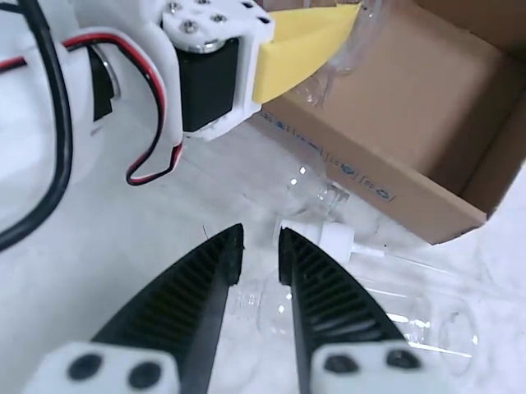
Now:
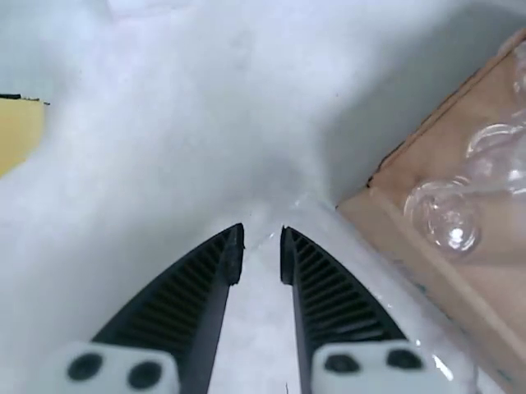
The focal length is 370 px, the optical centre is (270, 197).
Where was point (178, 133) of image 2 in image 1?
hidden
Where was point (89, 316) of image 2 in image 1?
[43, 223]
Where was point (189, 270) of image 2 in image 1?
on the gripper
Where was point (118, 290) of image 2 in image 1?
[65, 201]
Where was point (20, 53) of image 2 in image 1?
out of view
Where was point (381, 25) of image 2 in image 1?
out of view
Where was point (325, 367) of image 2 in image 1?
on the gripper
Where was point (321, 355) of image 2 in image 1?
on the gripper
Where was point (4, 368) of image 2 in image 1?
out of view
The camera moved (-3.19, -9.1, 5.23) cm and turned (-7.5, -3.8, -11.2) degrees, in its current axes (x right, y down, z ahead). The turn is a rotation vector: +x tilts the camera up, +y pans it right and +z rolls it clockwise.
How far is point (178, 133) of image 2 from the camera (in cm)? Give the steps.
Same point in image 1: hidden, so can't triangulate
Depth by eye ≈ 18.6 cm
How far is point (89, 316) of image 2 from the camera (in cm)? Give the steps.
Same point in image 1: (43, 223)
Lens distortion: small
With the camera's turn undone = (43, 223) rotated by (7.5, 3.8, 11.2) degrees = (78, 134)
Shift in y = 134 - 316 = -182 px
Pixels from centre = 134 - 197 = -63 px
Depth = (focal length * move down - pixels from centre * move ahead) / shift = (370 * (-9.1) - (-63) * 5.23) / (-182) = (-3367 - (-329.49)) / (-182) = -3037.51 / (-182) = 16.7 cm
